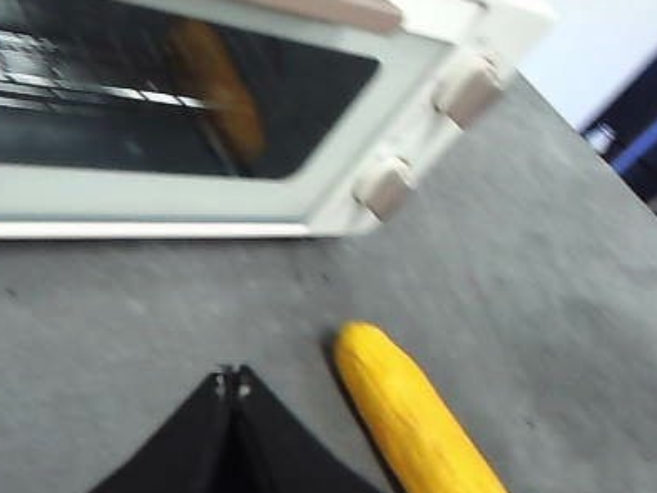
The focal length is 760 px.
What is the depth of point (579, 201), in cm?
82.2
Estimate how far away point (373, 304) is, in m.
0.501
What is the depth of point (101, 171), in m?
0.343
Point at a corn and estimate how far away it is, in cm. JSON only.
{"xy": [420, 425], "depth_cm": 37.7}
